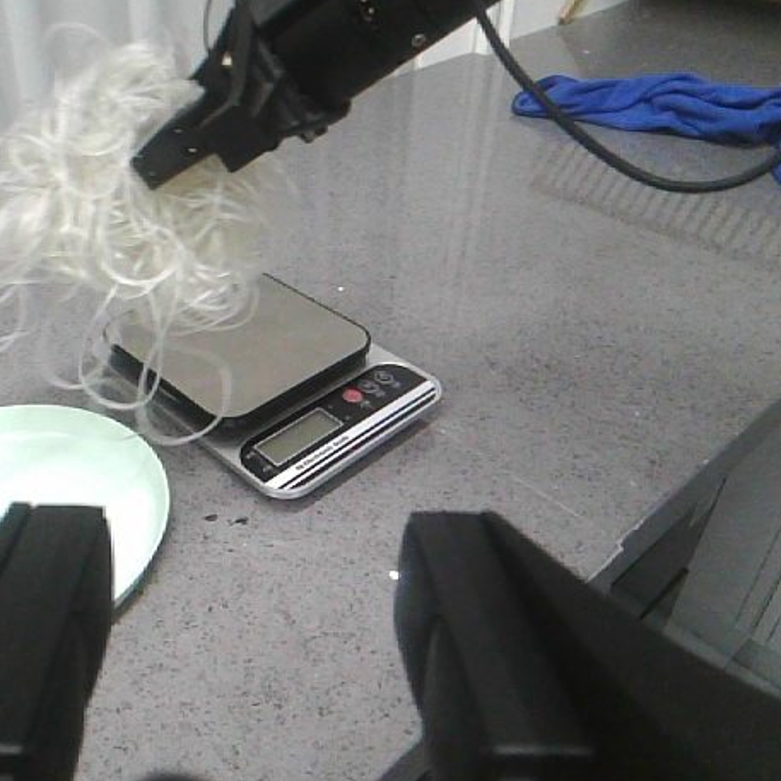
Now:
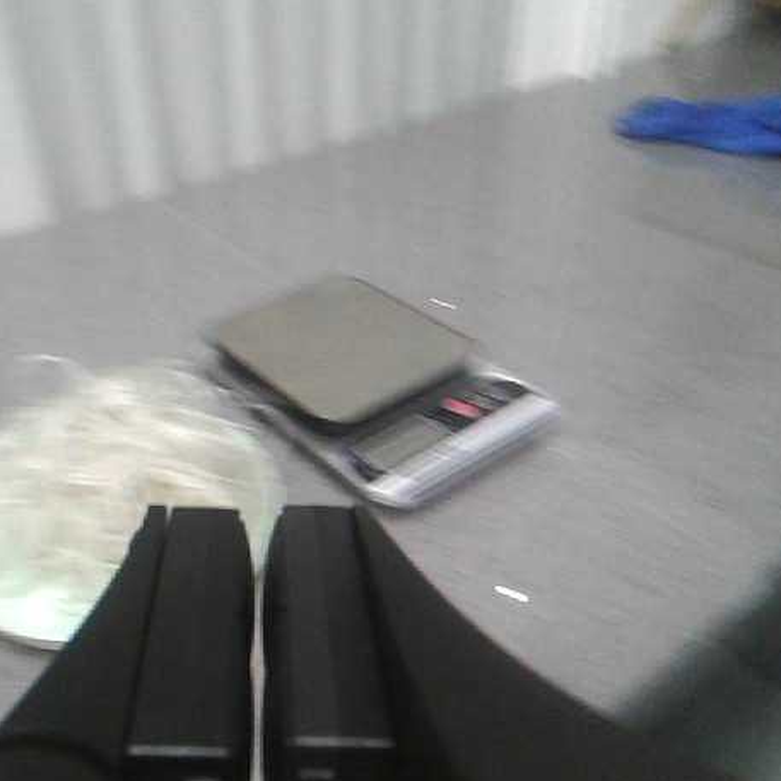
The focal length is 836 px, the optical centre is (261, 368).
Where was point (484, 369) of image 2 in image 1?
[381, 358]
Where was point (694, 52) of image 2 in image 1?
[587, 23]
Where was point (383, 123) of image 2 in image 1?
hidden
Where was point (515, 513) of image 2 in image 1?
[401, 497]
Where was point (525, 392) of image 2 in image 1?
[413, 375]
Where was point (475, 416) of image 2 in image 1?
[367, 403]
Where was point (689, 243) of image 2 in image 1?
[575, 218]
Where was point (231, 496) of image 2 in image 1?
[125, 501]
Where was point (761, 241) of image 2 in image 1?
[642, 214]
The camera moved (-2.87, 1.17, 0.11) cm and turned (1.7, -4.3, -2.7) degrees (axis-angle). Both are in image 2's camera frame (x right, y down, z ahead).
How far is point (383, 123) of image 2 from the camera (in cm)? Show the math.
In image 1: hidden, so can't triangulate
Estimated depth ~ 103.4 cm
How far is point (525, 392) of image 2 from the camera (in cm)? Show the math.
In image 1: (413, 375)
Lens distortion: small
Without the rotation = (413, 375) rotated by (-1.7, 4.3, 2.7) degrees = (478, 409)
Disparity in x = 478 - 525 = -47 px
Pixels from centre = 478 - 261 = 217 px
Depth = (focal length * move right - pixels from centre * move ahead) / disparity = (836 * (-2.87) - 217 * 0.11) / (-47) = (-2399.32 - 23.87) / (-47) = -2423.19 / (-47) = 51.6 cm
